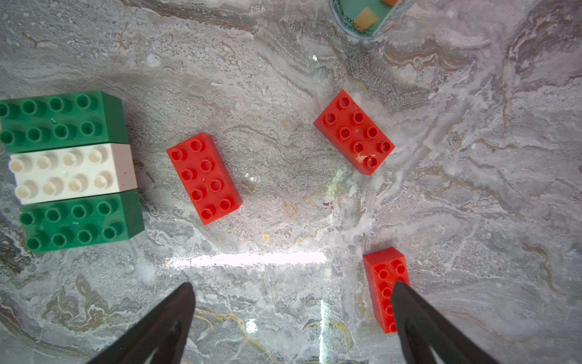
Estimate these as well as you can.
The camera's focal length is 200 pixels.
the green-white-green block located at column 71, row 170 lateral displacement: 14.9 cm to the left
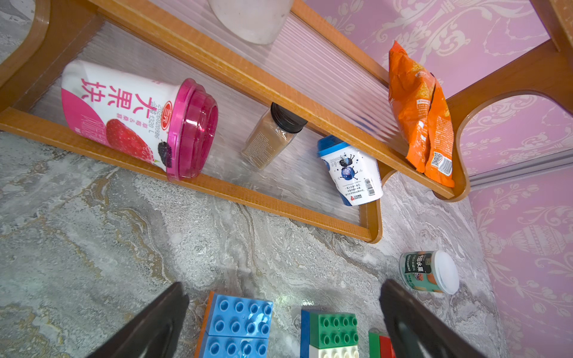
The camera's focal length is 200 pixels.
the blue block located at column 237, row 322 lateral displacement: 4.7 cm to the left
